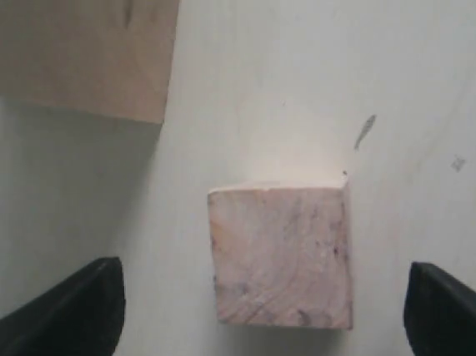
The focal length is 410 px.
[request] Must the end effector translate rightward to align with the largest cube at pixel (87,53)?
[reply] no
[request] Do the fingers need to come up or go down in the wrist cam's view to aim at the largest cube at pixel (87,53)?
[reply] up
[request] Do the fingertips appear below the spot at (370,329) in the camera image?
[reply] no
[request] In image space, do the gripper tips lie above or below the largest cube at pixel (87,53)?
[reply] below
